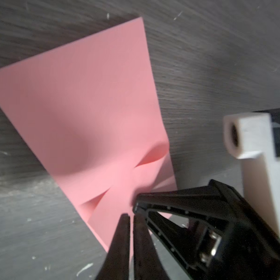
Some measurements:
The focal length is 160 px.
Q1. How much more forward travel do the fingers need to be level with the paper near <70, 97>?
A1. 0.038m.

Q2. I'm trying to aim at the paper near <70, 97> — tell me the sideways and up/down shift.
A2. 0.036m to the left; 0.063m up.

